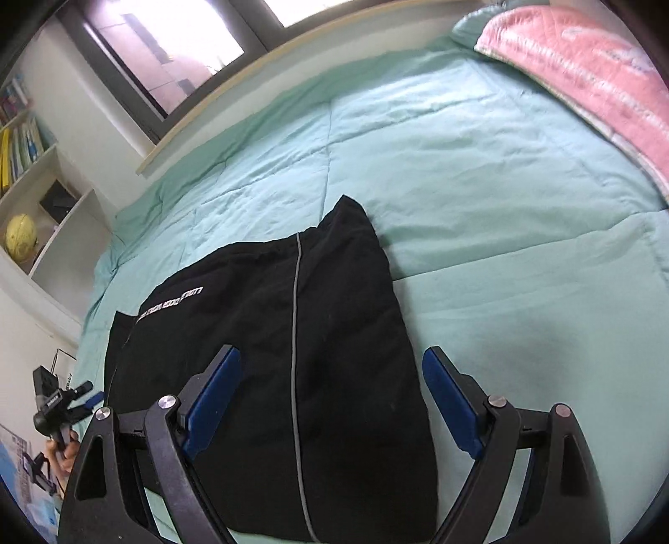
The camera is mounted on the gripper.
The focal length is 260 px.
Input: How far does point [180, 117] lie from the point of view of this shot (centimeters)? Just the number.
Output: 69.7
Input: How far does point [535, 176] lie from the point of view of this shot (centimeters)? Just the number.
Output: 20.2
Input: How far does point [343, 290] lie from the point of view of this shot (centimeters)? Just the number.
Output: 19.9
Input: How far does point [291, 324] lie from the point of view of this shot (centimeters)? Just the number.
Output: 19.6
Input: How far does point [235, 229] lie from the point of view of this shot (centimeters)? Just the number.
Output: 43.1
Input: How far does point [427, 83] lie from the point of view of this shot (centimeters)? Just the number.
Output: 39.1
